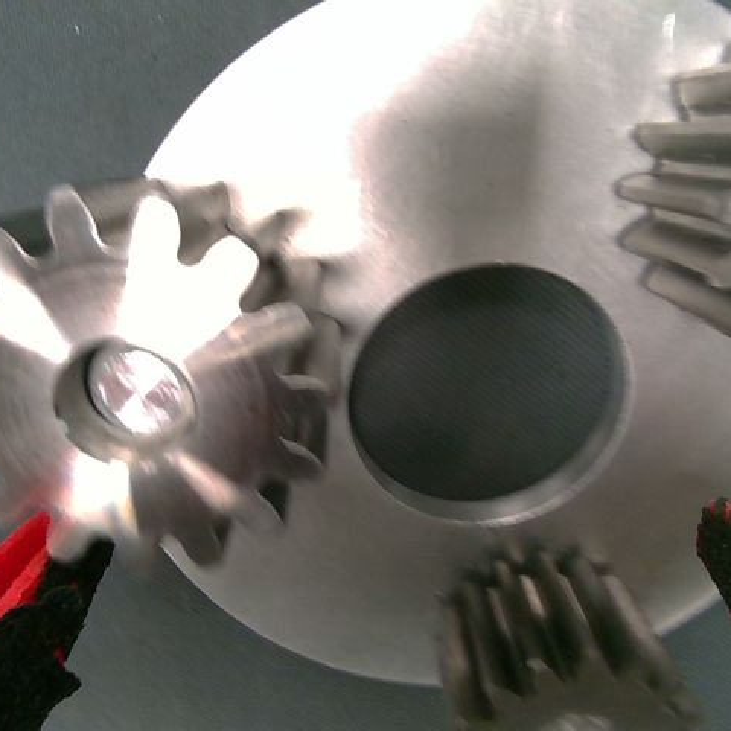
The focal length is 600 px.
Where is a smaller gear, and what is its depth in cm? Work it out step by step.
Pixel: (550, 646)
Endpoints: (442, 641), (658, 641)
Size in the image = 658 - 442 = 216 px
Actual size ≈ 3.6 cm
Depth = focal length · actual size / size in the image = 600 · 3.6 / 216 = 10.0 cm
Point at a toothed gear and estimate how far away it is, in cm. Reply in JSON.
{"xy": [127, 399], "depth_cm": 7.2}
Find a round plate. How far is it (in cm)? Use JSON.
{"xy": [442, 137], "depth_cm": 8.8}
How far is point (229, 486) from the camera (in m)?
0.074
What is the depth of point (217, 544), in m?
0.077
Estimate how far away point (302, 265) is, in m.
0.093
